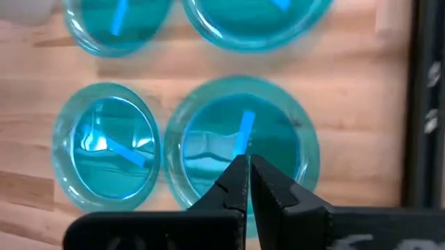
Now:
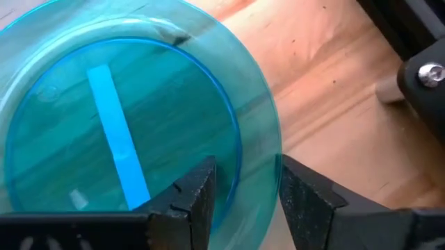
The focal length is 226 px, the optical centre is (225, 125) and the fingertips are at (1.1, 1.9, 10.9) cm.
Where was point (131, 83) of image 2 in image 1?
[258, 130]
